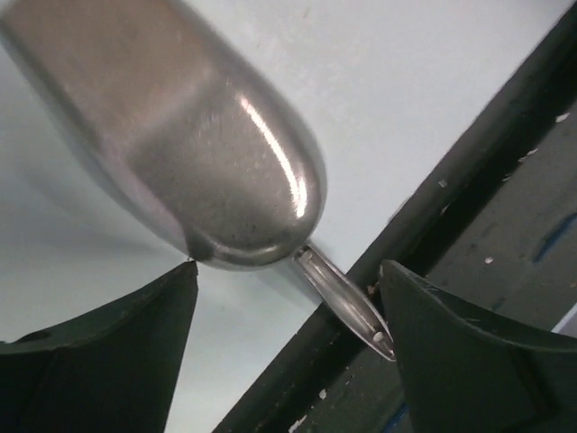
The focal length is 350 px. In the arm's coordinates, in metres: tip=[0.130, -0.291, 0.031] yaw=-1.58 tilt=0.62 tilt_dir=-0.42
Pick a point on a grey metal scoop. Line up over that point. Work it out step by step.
Grey metal scoop: at (205, 152)
Spot straight below the gripper: (271, 236)
Error right in the picture: about -0.030 m
Error up in the picture: about 0.048 m
Picture right, in the arm's axes = (cos(yaw), sin(yaw)) = (cos(-1.58), sin(-1.58)) = (-0.009, -1.000)
Picture up, in the arm's axes = (-sin(yaw), cos(yaw)) = (1.000, -0.009)
Move = error right * picture right + error up * picture up = -0.030 * (-0.009, -1.000) + 0.048 * (1.000, -0.009) = (0.048, 0.030) m
Goal = tip + move = (0.130, -0.291) + (0.048, 0.030) = (0.178, -0.261) m
Length of the move = sqrt(0.048^2 + 0.030^2) = 0.057 m
Lined up to begin with (within 0.02 m)? 0.057 >= 0.02, so no
